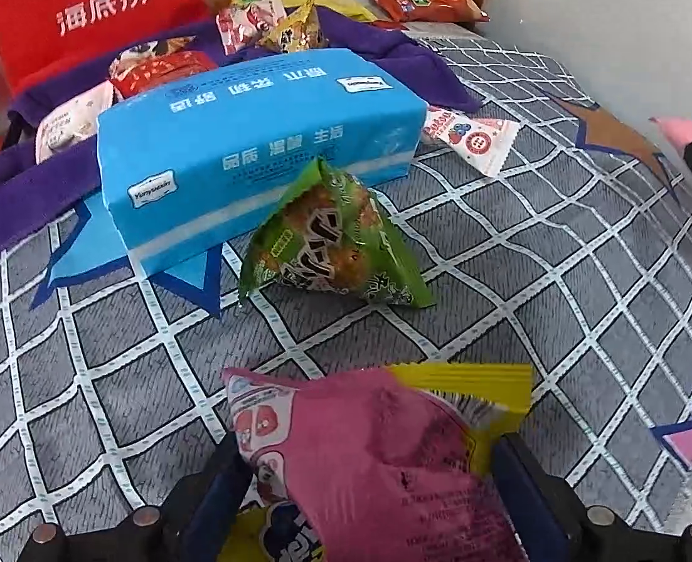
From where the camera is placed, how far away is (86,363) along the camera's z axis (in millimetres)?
138

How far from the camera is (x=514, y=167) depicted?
247 mm

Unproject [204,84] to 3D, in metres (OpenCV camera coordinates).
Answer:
(-0.071, -0.101, 0.167)

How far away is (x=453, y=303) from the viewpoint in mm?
166

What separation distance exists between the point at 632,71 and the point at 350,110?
0.533 meters

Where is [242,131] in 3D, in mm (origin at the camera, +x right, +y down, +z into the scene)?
(-43, -62, 147)

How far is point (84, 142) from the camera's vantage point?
176 millimetres

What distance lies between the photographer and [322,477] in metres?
0.082

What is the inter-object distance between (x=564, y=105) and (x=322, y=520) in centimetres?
43.6

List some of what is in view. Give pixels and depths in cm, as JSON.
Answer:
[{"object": "white strawberry-printed sachet", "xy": [468, 133], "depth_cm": 23.9}, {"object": "grey checked bedcover", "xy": [537, 278], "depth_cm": 17.8}, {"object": "magenta-and-yellow snack packet", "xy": [380, 498], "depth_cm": 7.7}]

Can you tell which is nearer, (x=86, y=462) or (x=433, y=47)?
(x=86, y=462)

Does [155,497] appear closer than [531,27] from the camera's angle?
Yes

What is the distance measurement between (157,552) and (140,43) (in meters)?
0.301

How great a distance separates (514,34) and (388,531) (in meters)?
0.742

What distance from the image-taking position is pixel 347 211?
140mm

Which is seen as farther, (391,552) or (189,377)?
(189,377)

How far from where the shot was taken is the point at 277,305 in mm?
164

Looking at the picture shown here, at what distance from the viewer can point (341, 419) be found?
9.1cm
